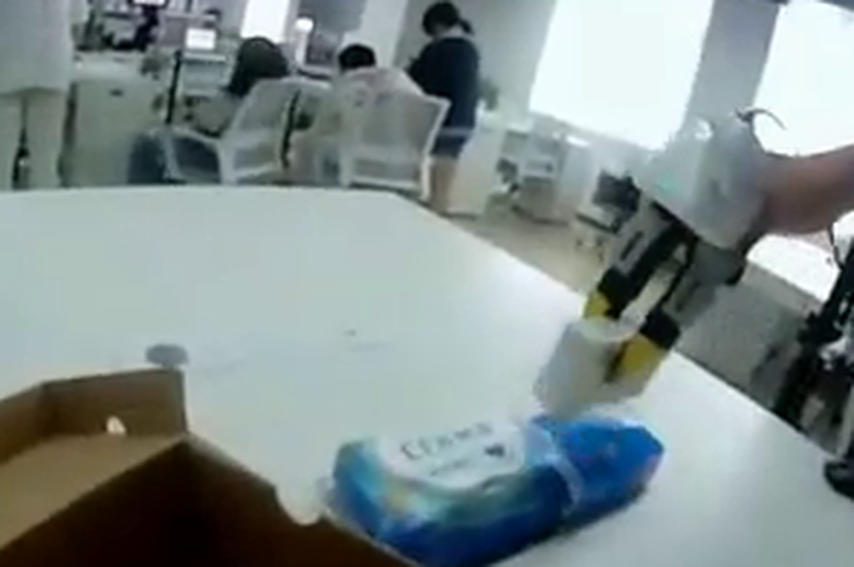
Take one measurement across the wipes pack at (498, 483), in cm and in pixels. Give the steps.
Actual span: about 9.2 cm
Endpoints: (490, 424), (509, 553)
Span in pixels = sqrt((509 - 490)^2 + (553 - 424)^2) = 130 px
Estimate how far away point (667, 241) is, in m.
0.39
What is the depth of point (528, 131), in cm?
466.9
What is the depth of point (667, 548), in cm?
46.0
